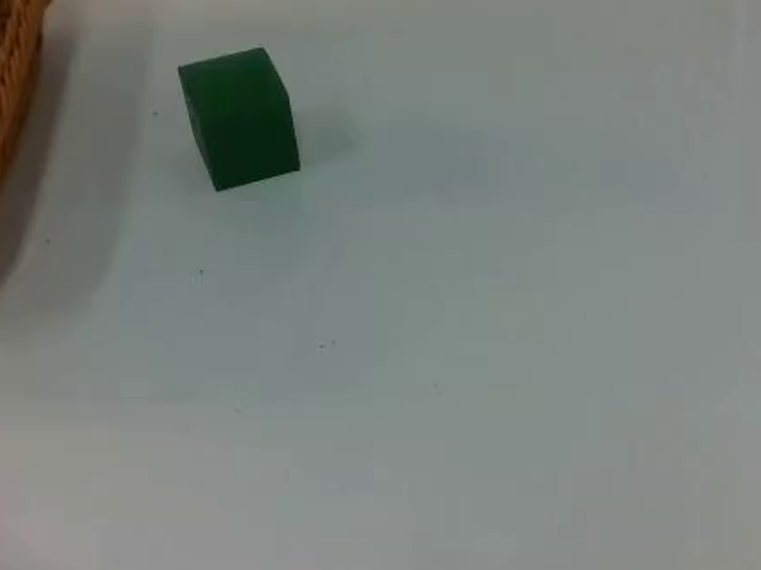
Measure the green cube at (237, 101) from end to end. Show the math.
True size: about 6.8 cm
Edge pixels: (226, 55), (256, 180)
Size in pixels = sqrt((256 - 226)^2 + (180 - 55)^2) = 129 px
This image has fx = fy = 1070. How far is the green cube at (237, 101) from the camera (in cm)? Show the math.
Distance = focal length * true size / size in pixels = 1070 * 6.8 / 129 = 56.4 cm
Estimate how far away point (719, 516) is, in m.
0.446
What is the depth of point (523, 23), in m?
0.681
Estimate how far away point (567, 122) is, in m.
0.617
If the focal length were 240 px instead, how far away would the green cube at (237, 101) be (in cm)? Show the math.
Distance = focal length * true size / size in pixels = 240 * 6.8 / 129 = 12.7 cm
